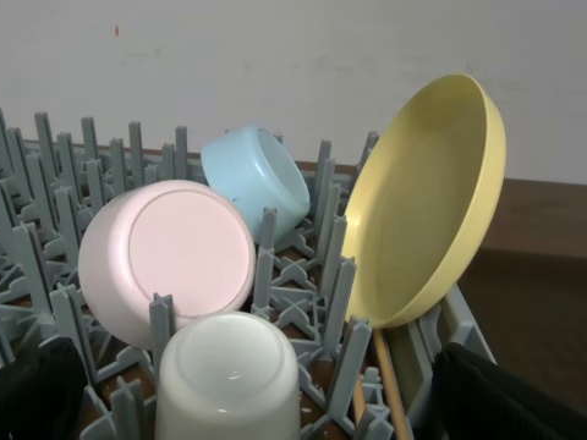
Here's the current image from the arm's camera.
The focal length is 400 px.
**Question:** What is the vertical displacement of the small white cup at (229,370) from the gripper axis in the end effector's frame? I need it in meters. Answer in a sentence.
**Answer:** That's 0.049m down, gripper frame.

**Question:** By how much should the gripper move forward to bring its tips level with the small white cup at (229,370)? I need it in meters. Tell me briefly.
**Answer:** About 0.043m along the axis.

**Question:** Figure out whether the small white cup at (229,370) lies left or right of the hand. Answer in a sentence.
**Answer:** That's left.

